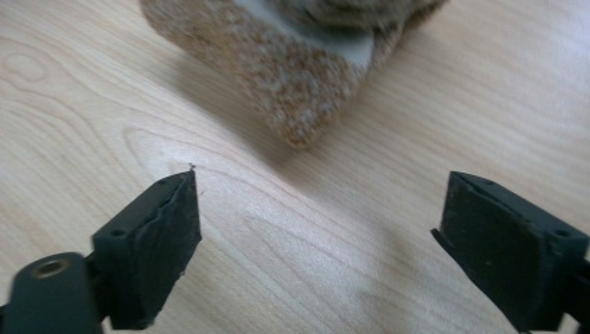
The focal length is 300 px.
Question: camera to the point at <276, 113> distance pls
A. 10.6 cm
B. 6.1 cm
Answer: A

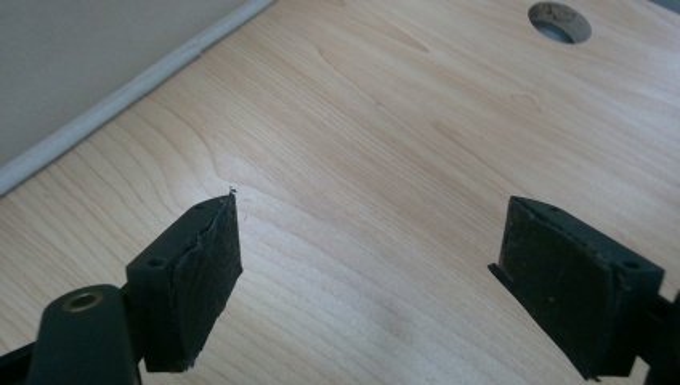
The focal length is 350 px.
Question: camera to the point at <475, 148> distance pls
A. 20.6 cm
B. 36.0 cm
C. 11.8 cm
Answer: A

